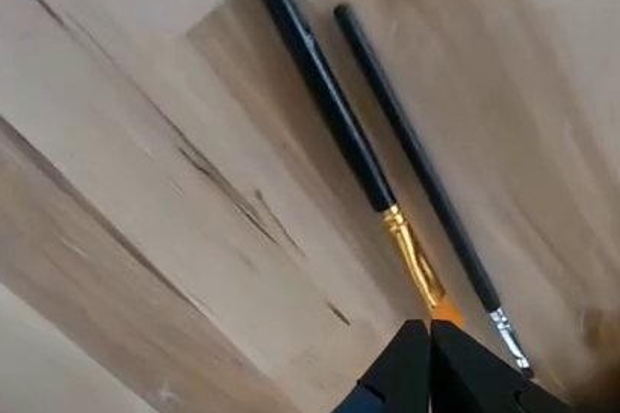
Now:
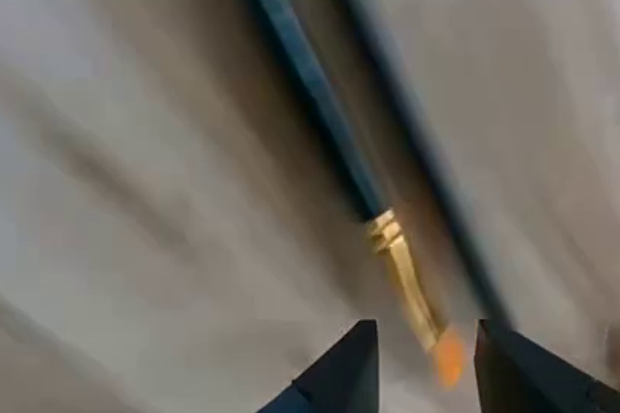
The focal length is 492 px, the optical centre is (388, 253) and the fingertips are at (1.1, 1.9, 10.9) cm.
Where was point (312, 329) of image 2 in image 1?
[340, 286]
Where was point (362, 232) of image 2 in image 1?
[380, 217]
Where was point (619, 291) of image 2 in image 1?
[589, 279]
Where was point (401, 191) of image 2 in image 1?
[409, 189]
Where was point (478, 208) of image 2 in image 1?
[463, 203]
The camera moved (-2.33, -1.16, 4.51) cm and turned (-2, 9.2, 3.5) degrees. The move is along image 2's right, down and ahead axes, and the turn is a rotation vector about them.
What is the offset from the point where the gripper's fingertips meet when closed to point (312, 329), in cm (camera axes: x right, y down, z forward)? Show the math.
Match in image 1: (340, 286)
Lens distortion: small
Corrected for the turn = (340, 286) rotated by (2, -9.2, -3.5) degrees = (260, 275)
Shift in y = 275 − 329 = -54 px
Pixels from centre = 275 − 253 = 22 px
Depth = (focal length × move down − pixels from centre × move ahead) ÷ shift = (492 × (-1.16) − 22 × 4.51) ÷ (-54) = (-570.72 − 99.22) ÷ (-54) = -669.94 ÷ (-54) = 12.4 cm
Right of the camera = (x − centre x) × depth ÷ focal length = (312 − 388) × 12.4 ÷ 492 = -1.9 cm
Down from the camera = (y − centre y) × depth ÷ focal length = (329 − 253) × 12.4 ÷ 492 = 1.9 cm
From the fingertips = (right, down, depth) − fingertips = (-1.9, 1.9, 12.4) − (1.1, 1.9, 10.9) = (-3.0, 0.0, 1.5) cm
Would the fingertips close on that exact spot? maybe
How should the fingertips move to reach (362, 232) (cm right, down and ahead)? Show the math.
Match in image 1: (380, 217)
Lens distortion: small
Corrected for the turn = (380, 217) rotated by (2, -9.2, -3.5) degrees = (297, 202)
Shift in x = 297 − 362 = -65 px
Pixels from centre = 297 − 388 = -91 px
Depth = (focal length × move right − pixels from centre × move ahead) ÷ shift = (492 × (-2.33) − (-91) × 4.51) ÷ (-65) = (-1146.36 − (-410.41)) ÷ (-65) = -735.95 ÷ (-65) = 11.3 cm
Right of the camera = (x − centre x) × depth ÷ focal length = (362 − 388) × 11.3 ÷ 492 = -0.6 cm
Down from the camera = (y − centre y) × depth ÷ focal length = (232 − 253) × 11.3 ÷ 492 = -0.5 cm
From the fingertips = (right, down, depth) − fingertips = (-0.6, -0.5, 11.3) − (1.1, 1.9, 10.9) = (-1.7, -2.4, 0.4) cm
Would the fingertips close on that exact spot? no
